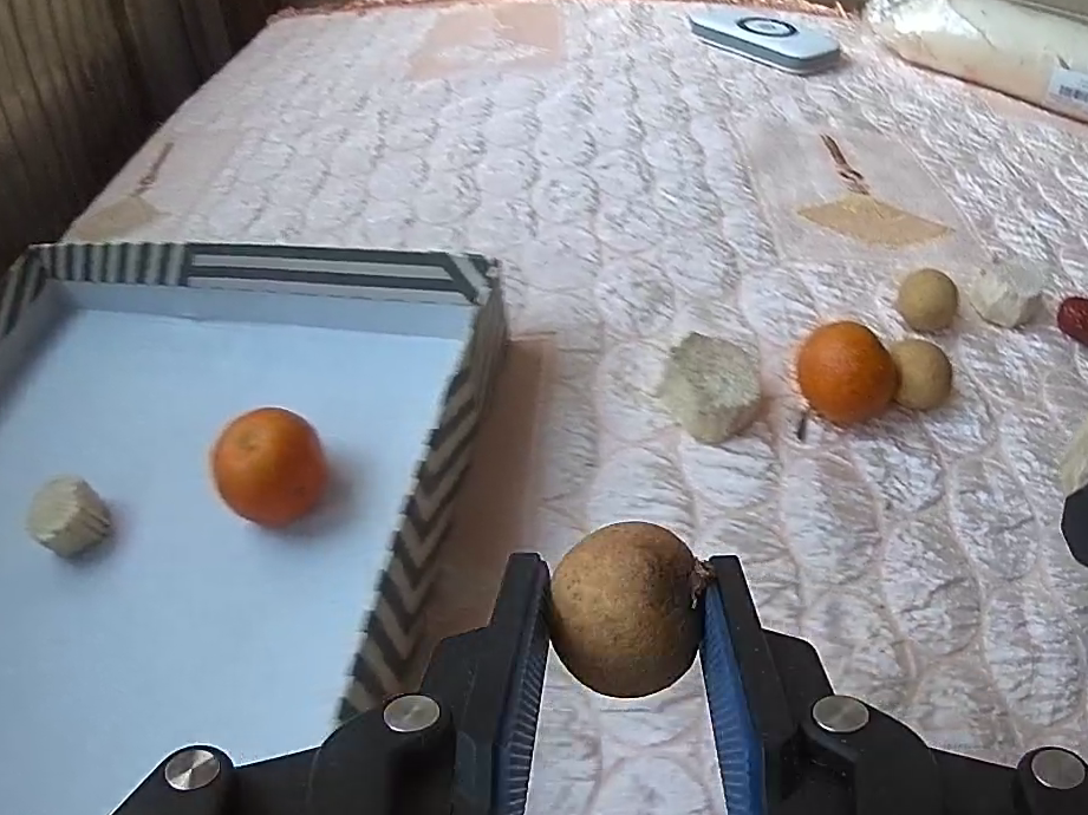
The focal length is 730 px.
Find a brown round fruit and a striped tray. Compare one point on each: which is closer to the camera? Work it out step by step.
Brown round fruit: at (625, 592), depth ≈ 10.5 cm
Striped tray: at (106, 363), depth ≈ 23.9 cm
Comparison: 10.5 < 23.9
Closer to the camera: brown round fruit
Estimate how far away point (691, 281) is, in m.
0.276
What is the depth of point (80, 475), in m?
0.203
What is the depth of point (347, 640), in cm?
17.4
